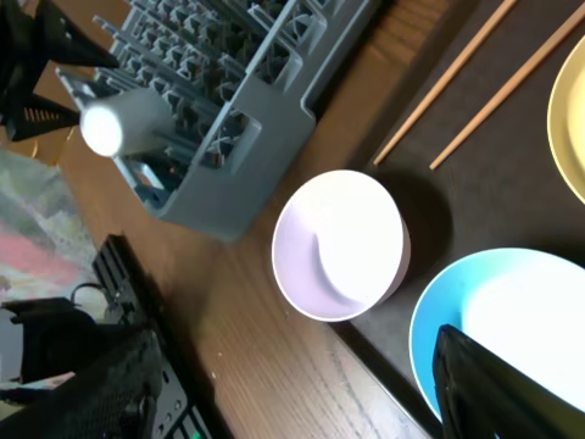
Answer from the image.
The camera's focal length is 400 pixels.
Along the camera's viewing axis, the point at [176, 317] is 48 cm out.
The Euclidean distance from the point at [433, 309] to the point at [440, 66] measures 21 cm.
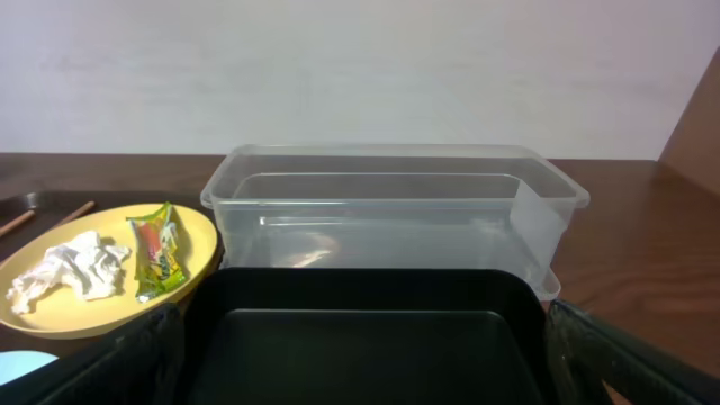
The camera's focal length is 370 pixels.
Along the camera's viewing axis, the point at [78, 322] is 30 cm out.
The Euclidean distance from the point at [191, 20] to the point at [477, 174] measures 45 cm.
